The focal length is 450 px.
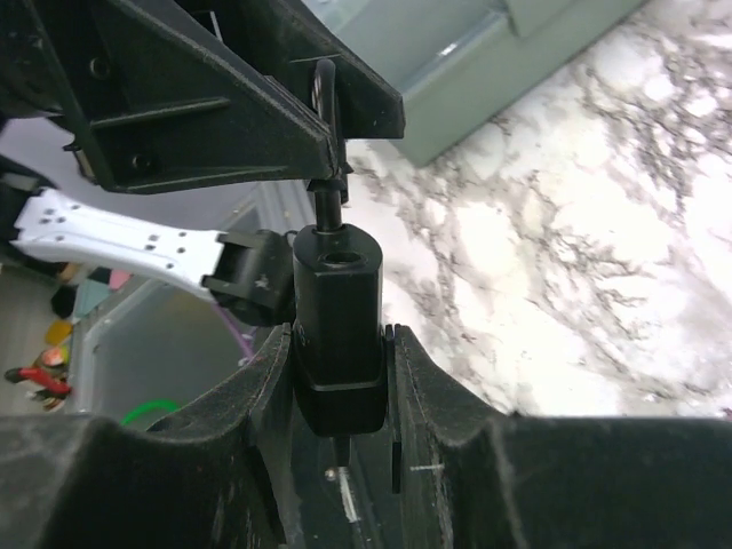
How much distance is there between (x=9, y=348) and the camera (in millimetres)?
2306

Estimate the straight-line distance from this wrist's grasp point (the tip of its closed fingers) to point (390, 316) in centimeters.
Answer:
33.7

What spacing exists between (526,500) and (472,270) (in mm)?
431

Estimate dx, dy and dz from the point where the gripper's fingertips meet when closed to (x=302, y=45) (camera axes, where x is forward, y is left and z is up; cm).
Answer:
(1.1, 1.8, 10.3)

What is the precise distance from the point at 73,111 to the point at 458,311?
14.26 inches

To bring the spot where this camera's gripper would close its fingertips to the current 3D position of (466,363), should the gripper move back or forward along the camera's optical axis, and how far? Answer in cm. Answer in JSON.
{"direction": "forward", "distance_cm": 26.6}

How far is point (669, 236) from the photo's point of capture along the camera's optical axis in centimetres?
36.2

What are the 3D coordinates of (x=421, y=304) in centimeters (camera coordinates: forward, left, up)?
(46.8, -5.4, -2.8)

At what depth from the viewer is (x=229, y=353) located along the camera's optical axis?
600 millimetres

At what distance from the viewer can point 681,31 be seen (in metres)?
0.431

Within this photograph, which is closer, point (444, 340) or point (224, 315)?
point (444, 340)

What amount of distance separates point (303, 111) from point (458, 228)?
0.373 meters

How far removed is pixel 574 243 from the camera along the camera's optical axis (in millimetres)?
404

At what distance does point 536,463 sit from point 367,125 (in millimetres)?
150

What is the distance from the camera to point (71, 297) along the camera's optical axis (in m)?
2.656

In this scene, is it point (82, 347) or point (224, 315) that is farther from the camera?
point (82, 347)

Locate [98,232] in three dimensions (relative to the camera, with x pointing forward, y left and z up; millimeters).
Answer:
(432, 263, 44)

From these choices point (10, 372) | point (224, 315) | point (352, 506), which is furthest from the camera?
point (10, 372)

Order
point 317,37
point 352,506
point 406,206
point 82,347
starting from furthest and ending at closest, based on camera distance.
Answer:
1. point 82,347
2. point 406,206
3. point 352,506
4. point 317,37

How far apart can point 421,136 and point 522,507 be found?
501 millimetres

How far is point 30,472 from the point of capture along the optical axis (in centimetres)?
3.2

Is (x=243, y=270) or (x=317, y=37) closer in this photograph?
(x=317, y=37)

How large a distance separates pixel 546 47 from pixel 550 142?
0.097 metres

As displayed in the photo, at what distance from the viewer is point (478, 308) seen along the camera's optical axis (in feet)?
1.413

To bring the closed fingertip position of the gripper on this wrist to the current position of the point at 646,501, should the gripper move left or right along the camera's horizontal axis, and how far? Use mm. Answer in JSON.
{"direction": "right", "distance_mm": 25}

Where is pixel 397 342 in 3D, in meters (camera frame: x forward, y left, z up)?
(0.121, -0.008, -0.018)

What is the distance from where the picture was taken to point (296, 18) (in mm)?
157
